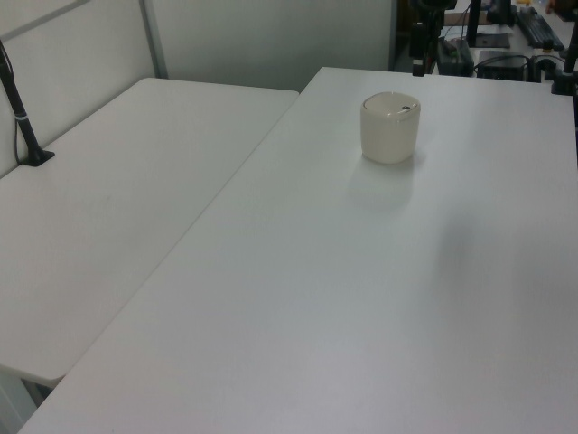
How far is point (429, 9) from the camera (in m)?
0.94
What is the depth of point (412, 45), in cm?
95.4
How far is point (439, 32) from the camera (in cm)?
102.6
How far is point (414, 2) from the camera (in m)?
0.95
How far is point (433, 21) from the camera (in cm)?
96.7
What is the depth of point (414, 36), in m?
0.94
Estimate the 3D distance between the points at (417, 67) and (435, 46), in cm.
10.0
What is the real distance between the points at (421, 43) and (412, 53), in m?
0.02
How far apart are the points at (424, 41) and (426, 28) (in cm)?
2.1
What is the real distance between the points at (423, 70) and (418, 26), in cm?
8.9
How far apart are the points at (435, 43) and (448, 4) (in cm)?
11.4
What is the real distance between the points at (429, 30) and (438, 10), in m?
0.04
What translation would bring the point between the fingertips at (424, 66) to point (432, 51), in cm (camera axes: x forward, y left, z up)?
2.2, -1.9, 3.6
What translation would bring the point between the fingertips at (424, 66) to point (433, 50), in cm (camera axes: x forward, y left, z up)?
1.9, -2.2, 3.7
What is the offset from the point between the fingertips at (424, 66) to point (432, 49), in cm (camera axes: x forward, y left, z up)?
2.0, -1.9, 3.8
